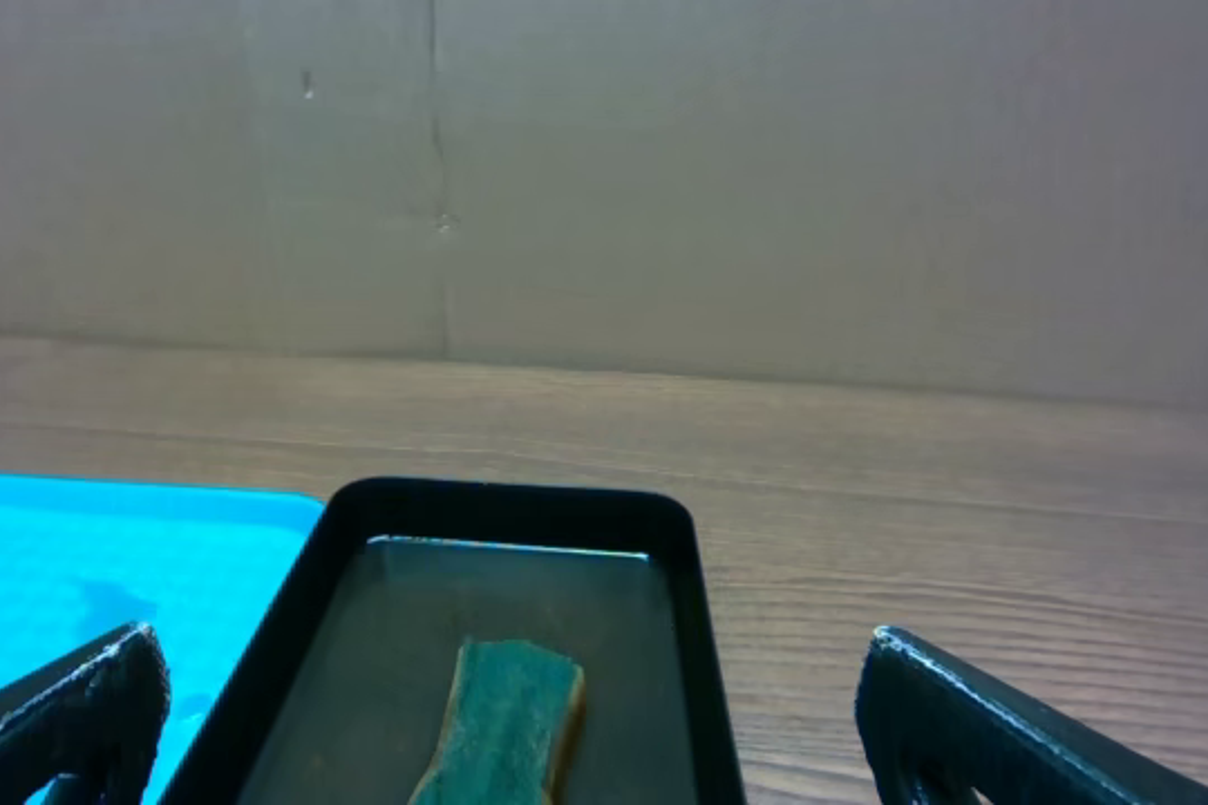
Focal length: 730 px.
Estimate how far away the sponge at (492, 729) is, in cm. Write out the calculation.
True size ≈ 4.7 cm
Edges: (445, 714), (566, 754)
Size in pixels = √((566 − 445)² + (754 − 714)²) = 127 px
Distance = focal length × true size ÷ size in pixels = 730 × 4.7 ÷ 127 = 27.0 cm
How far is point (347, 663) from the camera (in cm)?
32.9
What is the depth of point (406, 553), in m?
0.40
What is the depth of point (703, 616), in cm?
30.9
